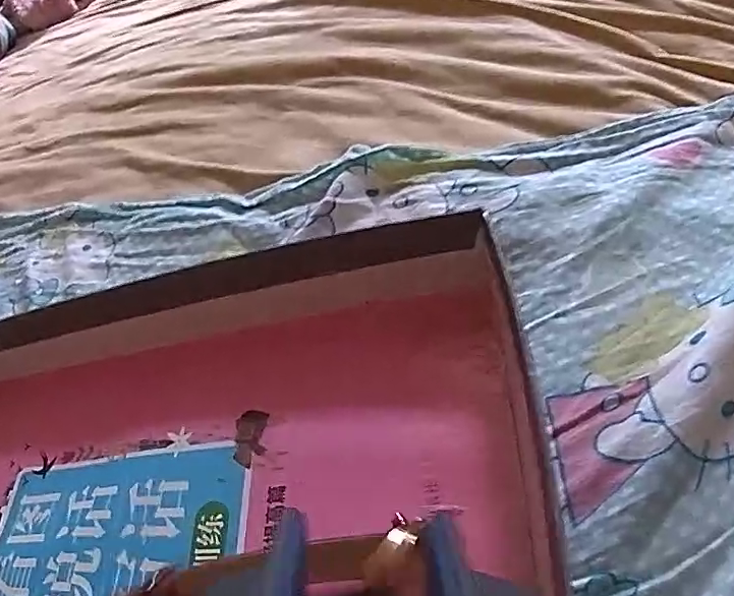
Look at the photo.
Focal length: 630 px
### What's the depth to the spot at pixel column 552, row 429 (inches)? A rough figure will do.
8 inches

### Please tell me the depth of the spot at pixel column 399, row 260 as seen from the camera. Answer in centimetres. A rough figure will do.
25 centimetres

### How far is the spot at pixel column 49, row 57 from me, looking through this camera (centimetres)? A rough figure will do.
94 centimetres

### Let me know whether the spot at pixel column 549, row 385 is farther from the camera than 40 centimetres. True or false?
false

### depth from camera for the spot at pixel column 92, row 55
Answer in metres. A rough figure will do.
0.79 metres

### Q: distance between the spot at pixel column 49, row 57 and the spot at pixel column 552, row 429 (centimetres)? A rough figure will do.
107 centimetres

